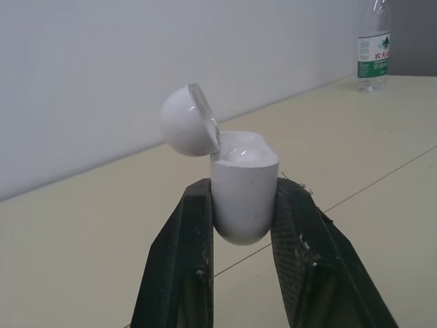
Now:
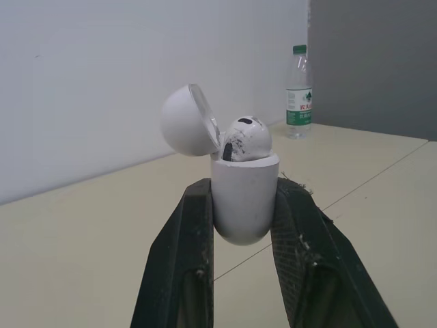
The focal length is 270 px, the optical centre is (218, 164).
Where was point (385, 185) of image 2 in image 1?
out of view
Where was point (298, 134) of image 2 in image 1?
[370, 88]
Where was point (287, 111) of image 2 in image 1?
[359, 63]
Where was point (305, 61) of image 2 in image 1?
[383, 1]
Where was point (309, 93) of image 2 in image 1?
[387, 39]
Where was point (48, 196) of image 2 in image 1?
[125, 160]
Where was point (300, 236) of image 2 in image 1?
on the gripper
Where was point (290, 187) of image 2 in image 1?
on the gripper
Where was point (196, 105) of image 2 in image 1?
moved
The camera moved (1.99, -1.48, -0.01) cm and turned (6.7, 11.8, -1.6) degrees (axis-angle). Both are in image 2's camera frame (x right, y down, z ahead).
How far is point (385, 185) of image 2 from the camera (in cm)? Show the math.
Same point in image 1: out of view, so can't triangulate
Depth ≈ 43.2 cm
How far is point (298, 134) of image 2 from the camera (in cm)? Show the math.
Same point in image 1: (370, 88)
Lens distortion: small
Corrected for the turn = (370, 88) rotated by (-6.7, -11.8, 1.6) degrees = (302, 129)
Parallax in y = 129 − 134 = -5 px, too small to triangulate
Depth ≈ 73.8 cm
